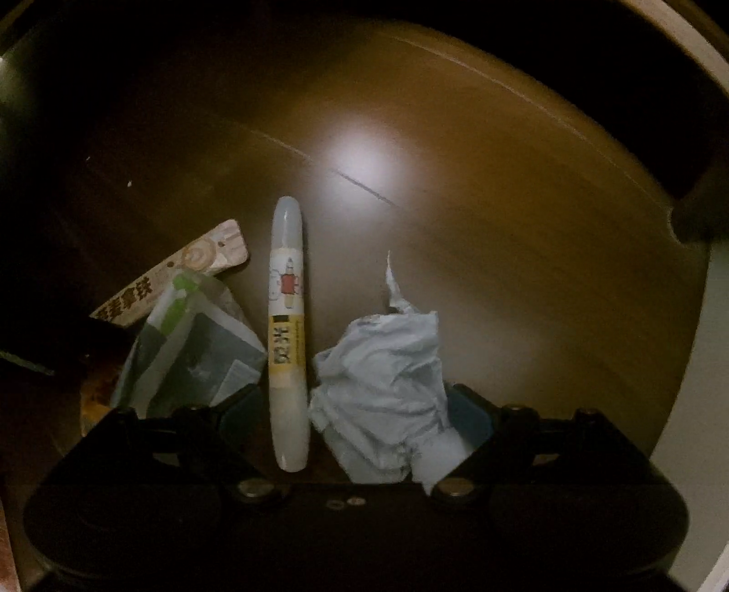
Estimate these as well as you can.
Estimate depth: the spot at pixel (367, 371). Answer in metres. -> 0.122
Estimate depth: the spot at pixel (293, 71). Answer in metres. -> 0.214
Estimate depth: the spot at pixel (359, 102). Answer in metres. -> 0.204
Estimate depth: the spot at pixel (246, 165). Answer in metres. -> 0.198
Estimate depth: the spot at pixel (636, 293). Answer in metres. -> 0.171
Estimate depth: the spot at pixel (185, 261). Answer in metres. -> 0.182
